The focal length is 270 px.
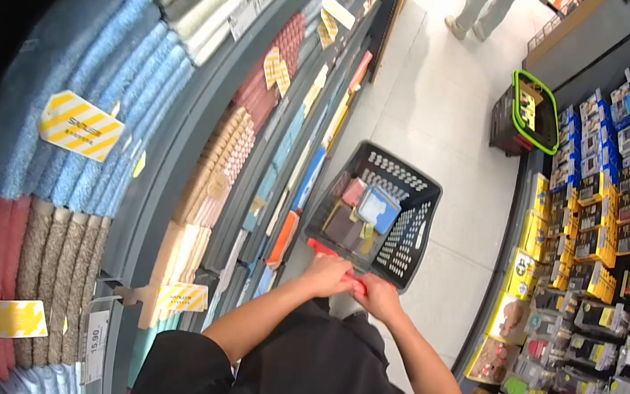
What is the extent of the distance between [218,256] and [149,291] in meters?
0.168

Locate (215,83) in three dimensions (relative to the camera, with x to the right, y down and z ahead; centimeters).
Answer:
(-10.5, -12.1, 25.7)

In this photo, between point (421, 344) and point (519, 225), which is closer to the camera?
point (421, 344)

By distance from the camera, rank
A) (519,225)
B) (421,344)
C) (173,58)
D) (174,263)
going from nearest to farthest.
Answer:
(173,58) → (174,263) → (421,344) → (519,225)

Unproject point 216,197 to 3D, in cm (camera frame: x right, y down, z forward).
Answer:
(-16.7, -0.1, 44.3)

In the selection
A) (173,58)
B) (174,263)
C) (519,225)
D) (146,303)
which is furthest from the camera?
(519,225)

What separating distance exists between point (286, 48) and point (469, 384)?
200.3 cm

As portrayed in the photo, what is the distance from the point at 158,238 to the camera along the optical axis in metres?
0.247

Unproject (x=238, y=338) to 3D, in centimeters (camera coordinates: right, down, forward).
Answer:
(-12.6, 22.2, 38.2)

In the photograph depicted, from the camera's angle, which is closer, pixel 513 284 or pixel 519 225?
pixel 513 284

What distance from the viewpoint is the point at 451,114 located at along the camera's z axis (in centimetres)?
182.1

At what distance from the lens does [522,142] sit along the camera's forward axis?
1.434 meters

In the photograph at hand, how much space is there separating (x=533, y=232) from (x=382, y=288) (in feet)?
5.238

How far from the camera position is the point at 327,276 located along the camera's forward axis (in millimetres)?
519

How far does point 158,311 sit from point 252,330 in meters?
0.163

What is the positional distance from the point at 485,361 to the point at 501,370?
23.6cm

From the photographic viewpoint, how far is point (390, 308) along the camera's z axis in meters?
0.514

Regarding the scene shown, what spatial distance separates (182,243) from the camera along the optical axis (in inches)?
15.80

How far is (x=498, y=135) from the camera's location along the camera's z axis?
5.378 feet

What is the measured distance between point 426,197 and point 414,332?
2.663 feet

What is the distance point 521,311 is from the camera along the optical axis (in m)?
1.330

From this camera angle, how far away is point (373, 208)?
52.52 inches
